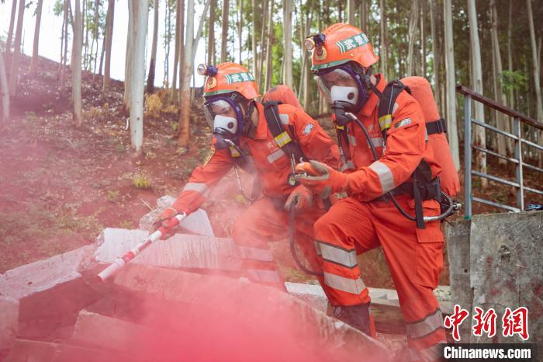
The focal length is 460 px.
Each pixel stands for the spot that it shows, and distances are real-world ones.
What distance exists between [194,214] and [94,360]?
221 centimetres

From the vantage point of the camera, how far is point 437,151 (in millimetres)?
3295

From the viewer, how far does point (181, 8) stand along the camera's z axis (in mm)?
14914

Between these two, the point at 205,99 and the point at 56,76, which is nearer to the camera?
the point at 205,99

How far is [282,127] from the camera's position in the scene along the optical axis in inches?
159

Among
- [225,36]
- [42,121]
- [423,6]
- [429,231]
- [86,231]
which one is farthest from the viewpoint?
[423,6]

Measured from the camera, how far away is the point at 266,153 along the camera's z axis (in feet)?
13.6

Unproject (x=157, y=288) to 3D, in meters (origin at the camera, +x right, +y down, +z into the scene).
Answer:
(-0.74, 0.70, 2.99)

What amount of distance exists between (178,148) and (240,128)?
726cm

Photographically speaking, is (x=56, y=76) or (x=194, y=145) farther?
(x=56, y=76)

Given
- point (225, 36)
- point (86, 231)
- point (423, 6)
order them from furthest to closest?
point (423, 6)
point (225, 36)
point (86, 231)

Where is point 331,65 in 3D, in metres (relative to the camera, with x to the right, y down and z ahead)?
(0.43, -0.83, 3.33)

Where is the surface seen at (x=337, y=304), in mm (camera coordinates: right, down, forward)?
(451, 846, 3172)

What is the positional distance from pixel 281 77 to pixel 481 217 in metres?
21.0

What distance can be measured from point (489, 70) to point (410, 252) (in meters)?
26.8

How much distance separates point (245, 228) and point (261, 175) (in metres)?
0.53

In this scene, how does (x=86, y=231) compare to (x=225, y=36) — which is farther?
(x=225, y=36)

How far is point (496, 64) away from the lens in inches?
734

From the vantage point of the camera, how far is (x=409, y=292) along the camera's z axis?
3.07 m

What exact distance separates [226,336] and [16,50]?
14915 mm

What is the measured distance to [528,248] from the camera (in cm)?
366

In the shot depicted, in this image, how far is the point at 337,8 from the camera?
85.5 ft

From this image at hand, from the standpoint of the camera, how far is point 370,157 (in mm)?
3383
